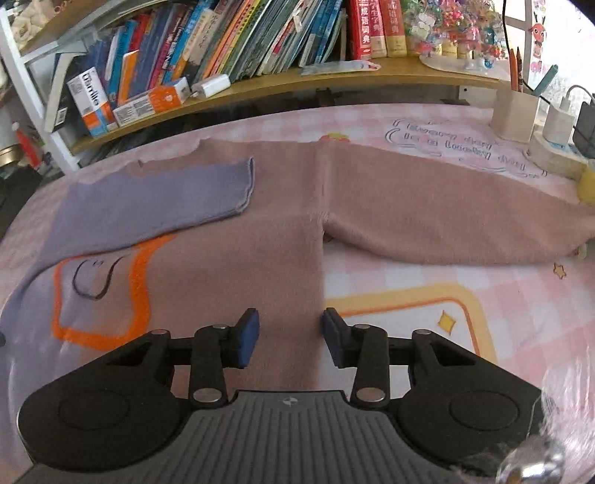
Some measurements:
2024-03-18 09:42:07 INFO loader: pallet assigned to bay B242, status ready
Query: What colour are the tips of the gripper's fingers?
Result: Black with dark blue
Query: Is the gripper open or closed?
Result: The gripper is open, with a gap between its two fingers.
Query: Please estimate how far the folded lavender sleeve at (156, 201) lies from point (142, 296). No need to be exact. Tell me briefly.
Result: Roughly 12 cm.
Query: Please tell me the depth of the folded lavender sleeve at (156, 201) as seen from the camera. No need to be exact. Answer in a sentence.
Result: It's roughly 26 cm from the lens.
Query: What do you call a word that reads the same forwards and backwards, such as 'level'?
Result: A word that reads the same in both directions is called a palindrome.
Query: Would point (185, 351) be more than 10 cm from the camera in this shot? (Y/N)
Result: N
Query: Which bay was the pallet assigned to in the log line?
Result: The pallet was assigned to bay B242.
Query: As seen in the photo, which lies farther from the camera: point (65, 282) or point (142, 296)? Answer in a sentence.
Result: I think point (65, 282).
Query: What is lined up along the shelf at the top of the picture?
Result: It is a row of books.
